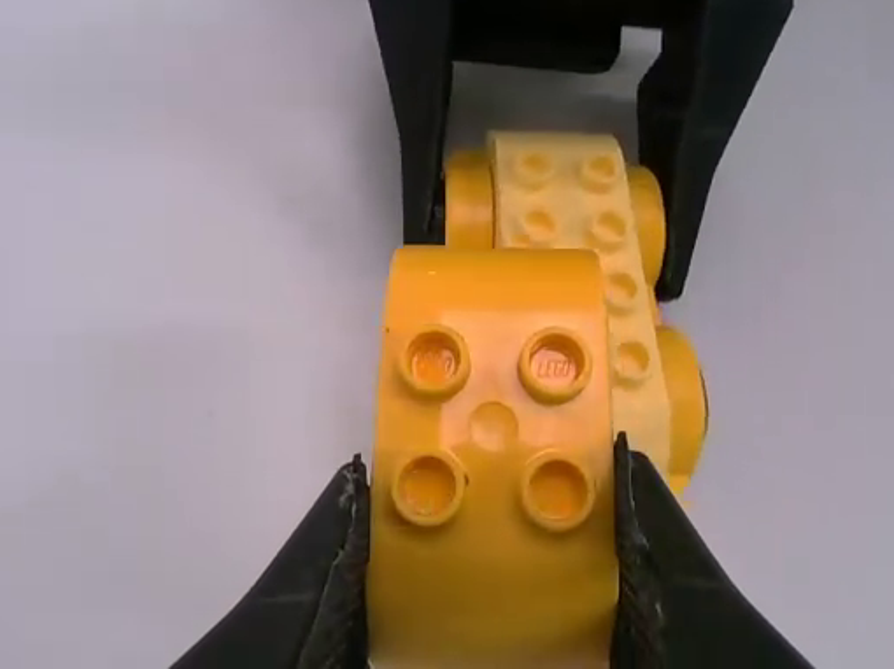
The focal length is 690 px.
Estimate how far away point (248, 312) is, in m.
0.182
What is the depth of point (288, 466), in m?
0.163
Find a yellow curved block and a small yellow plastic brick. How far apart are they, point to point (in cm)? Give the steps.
Yellow curved block: at (467, 170), depth ≈ 17.5 cm
Small yellow plastic brick: at (533, 492), depth ≈ 8.9 cm
Gap in the image plane ≈ 5.3 cm
Depth gap = 17.5 − 8.9 = 8.6 cm
Straight-line distance = √(gap in the image plane² + depth gap²) = √(5.3² + 8.6²) = 10.1 cm
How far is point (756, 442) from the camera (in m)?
0.176
